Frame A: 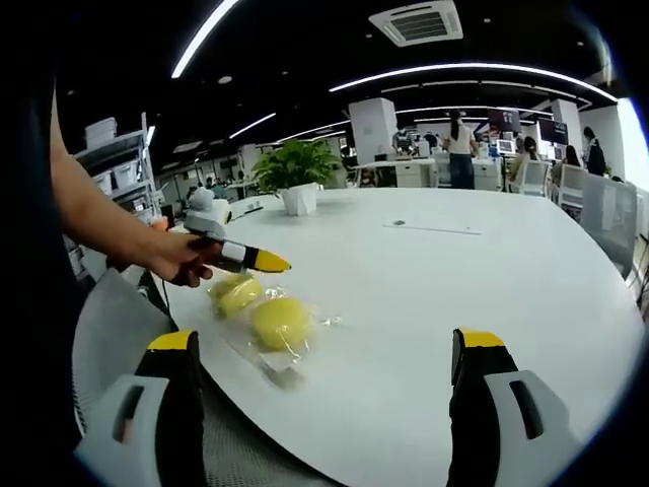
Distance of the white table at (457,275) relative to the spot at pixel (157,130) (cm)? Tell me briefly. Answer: I get 543.5 centimetres.
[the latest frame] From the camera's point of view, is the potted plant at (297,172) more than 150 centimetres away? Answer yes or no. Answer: No
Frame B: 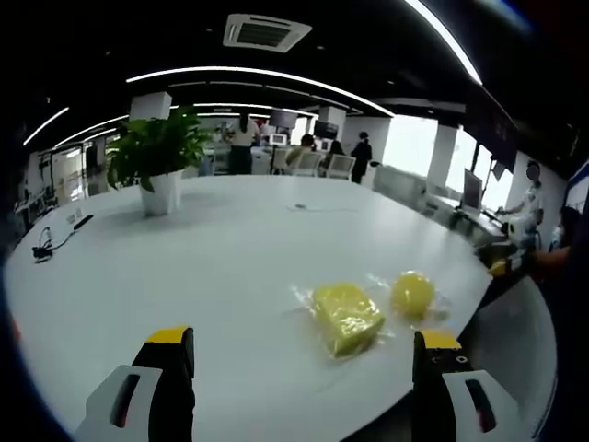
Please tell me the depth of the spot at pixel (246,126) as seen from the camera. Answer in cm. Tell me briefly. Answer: Around 226.8 centimetres.
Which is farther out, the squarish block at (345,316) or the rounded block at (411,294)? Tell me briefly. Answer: The more distant is the rounded block.
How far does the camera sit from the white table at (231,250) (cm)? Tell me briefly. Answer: Roughly 38.0 centimetres.
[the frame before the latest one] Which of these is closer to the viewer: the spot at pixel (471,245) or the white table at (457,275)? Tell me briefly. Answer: I'd say the white table at (457,275).
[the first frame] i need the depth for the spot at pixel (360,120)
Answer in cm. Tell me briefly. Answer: About 493.4 centimetres.
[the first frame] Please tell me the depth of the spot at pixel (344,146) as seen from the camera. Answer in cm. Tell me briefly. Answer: 552.0 centimetres, roughly.
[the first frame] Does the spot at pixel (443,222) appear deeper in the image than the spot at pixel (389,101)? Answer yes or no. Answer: No
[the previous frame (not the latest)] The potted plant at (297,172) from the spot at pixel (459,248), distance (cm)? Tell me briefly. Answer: Somewhere around 64.0 centimetres.
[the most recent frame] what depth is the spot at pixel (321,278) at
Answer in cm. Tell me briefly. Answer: That's 34.6 centimetres.
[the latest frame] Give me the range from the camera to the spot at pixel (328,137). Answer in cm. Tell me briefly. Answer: Maybe 336.8 centimetres.
